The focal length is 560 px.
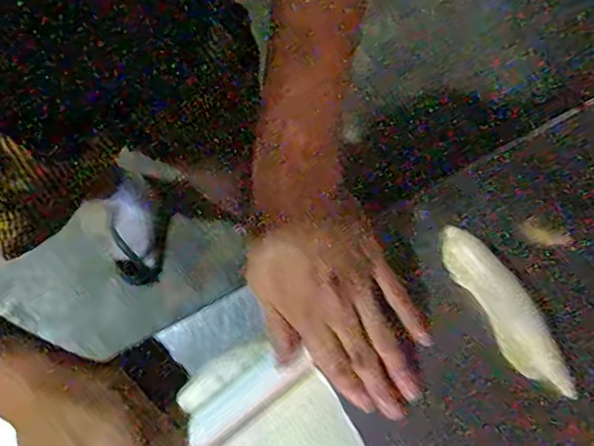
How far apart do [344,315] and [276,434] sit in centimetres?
10.0

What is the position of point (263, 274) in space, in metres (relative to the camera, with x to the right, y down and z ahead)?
(-0.022, 0.034, 0.370)

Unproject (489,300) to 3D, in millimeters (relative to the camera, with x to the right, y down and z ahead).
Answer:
(138, 55, 403)

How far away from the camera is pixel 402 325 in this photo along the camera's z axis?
38.9cm

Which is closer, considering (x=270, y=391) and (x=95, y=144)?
(x=95, y=144)

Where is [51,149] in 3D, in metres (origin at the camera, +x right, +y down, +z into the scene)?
(-0.149, -0.045, 0.341)

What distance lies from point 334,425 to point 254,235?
14.5 centimetres

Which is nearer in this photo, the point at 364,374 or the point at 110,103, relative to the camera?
the point at 110,103

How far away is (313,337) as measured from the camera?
1.204ft

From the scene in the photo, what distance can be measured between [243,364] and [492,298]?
18.2cm

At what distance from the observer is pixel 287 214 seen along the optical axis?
0.362 meters

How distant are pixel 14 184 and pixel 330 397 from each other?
249 millimetres

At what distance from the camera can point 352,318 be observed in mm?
367

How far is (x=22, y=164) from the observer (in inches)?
13.22

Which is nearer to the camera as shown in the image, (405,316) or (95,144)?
(95,144)

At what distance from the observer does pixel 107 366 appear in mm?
355

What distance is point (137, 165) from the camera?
1.163 feet

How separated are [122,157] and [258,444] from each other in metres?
0.214

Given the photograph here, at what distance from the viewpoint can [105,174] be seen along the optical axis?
35.2 centimetres

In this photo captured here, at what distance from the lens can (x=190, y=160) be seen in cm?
35.8

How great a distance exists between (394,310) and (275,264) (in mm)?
89
